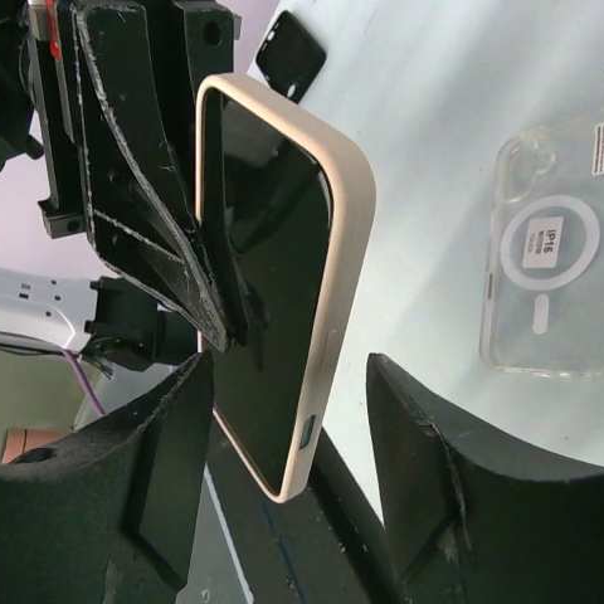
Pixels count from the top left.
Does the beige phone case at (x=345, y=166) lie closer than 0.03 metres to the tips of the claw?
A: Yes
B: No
B
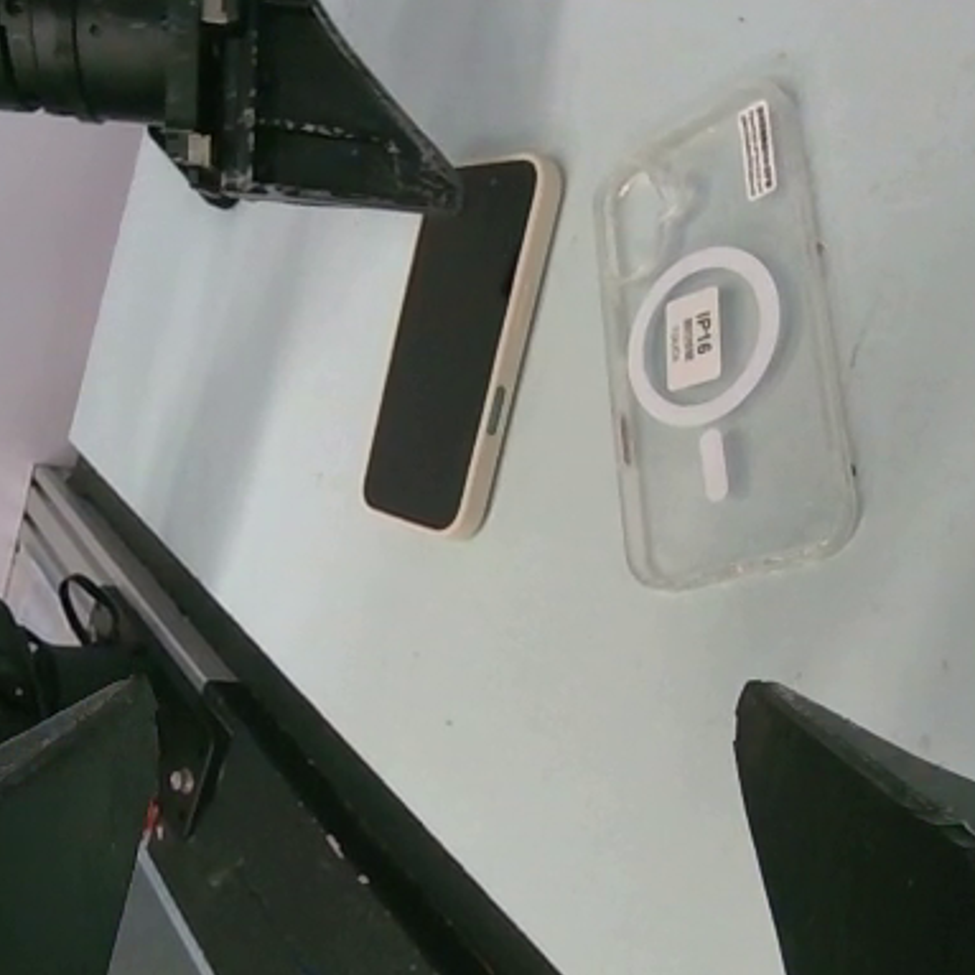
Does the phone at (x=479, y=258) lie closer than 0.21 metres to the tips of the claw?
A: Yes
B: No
B
